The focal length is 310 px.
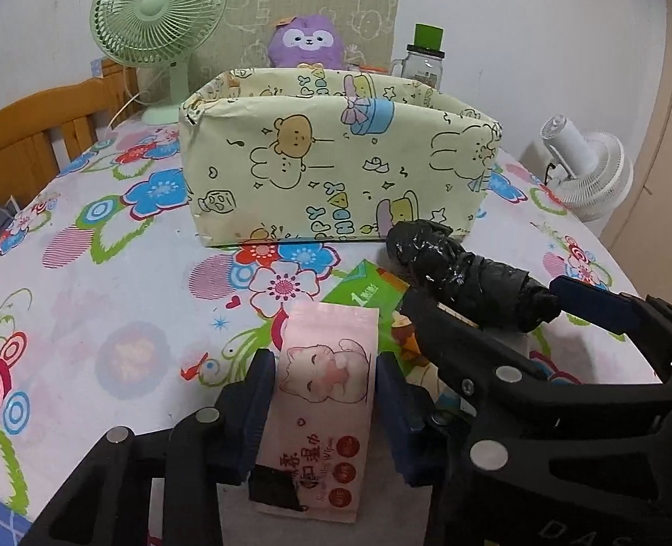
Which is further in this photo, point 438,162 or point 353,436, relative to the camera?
point 438,162

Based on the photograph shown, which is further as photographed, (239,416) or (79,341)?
(79,341)

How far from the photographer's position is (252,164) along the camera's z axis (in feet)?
0.508

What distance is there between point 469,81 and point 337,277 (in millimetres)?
695

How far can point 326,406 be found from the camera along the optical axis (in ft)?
0.341

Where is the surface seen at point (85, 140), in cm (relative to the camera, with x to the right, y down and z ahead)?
(-59.4, -32.4, 50.4)

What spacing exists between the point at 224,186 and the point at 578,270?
304 millimetres

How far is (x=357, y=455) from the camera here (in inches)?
3.78

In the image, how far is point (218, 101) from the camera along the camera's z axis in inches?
5.04

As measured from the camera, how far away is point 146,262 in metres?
0.182

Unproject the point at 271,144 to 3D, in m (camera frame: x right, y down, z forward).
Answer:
(-0.033, -0.067, 0.149)

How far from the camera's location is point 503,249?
0.229 m

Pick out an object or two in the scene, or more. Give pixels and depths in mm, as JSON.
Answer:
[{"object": "floral cloth", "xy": [83, 309], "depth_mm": 146}, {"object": "cartoon-print box", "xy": [339, 169], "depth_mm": 167}, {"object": "pink wipes pack", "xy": [326, 394], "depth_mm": 107}]

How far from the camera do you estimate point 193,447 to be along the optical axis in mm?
59

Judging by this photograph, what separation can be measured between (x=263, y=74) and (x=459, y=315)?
25.9 cm

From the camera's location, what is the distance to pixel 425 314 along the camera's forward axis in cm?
10.5

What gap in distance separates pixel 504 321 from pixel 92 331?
22.6 centimetres

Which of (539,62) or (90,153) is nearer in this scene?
(90,153)
